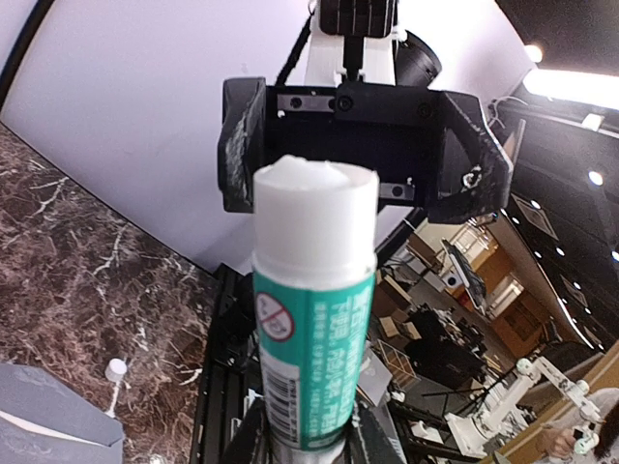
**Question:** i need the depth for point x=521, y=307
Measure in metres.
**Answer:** 4.532

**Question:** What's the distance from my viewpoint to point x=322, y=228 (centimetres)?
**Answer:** 4.9

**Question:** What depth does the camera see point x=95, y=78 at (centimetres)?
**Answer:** 57.0

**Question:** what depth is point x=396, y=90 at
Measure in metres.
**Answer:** 0.150

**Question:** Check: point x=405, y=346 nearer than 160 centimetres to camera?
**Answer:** No.

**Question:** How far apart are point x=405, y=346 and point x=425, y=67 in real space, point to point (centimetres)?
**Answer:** 358.2

